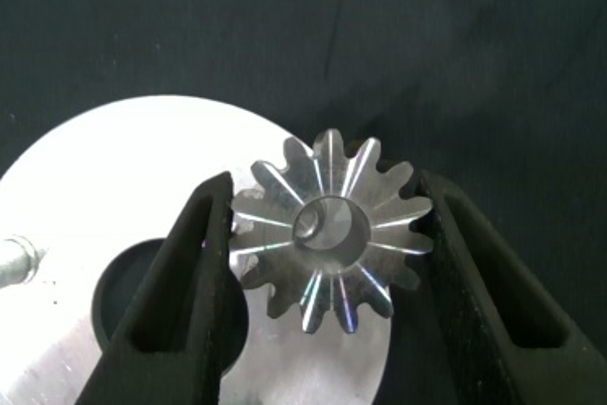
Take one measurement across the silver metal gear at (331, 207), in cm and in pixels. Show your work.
Actual span ≈ 3.6 cm
Edges: (331, 130), (331, 309)
Apparent span = 309 - 130 = 179 px
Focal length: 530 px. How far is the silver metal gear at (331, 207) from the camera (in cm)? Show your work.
Depth = focal length · actual span / apparent span = 530 · 3.6 / 179 = 10.7 cm
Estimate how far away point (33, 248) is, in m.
0.163
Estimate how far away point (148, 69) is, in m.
0.164
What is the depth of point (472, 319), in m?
0.085
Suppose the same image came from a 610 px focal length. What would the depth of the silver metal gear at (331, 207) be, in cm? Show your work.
Depth = focal length · actual span / apparent span = 610 · 3.6 / 179 = 12.3 cm
